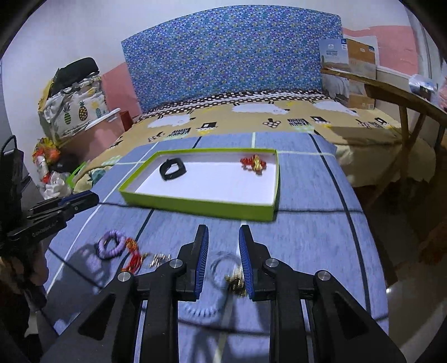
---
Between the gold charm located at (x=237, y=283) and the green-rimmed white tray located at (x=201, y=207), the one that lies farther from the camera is the green-rimmed white tray.
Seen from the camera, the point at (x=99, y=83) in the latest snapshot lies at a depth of 84 centimeters.
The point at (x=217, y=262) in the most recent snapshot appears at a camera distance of 19 centimeters.
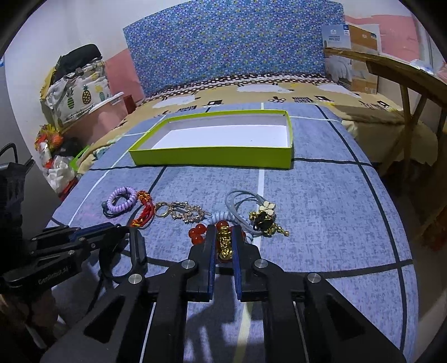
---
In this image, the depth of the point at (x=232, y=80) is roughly 117 centimeters.
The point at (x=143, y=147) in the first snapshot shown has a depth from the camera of 54 centimeters.
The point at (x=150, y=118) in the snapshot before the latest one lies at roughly 118 centimeters from the camera.
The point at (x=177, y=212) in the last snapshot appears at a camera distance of 20 centimeters.
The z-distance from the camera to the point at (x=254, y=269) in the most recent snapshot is 7 centimeters.
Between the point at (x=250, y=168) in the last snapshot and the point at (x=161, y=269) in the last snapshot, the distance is 17 centimeters.
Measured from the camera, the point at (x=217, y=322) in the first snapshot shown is 13 centimeters away.
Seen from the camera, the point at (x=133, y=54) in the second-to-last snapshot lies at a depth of 105 centimeters.
